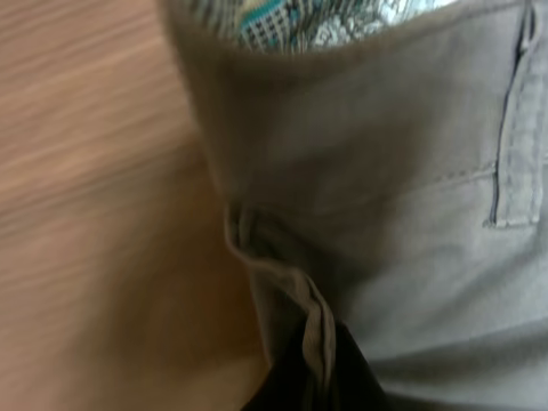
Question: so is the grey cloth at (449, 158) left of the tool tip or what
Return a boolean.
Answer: false

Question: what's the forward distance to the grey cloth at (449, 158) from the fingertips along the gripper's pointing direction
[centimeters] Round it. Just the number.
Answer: 2

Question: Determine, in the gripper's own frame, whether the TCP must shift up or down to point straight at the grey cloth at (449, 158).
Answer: up

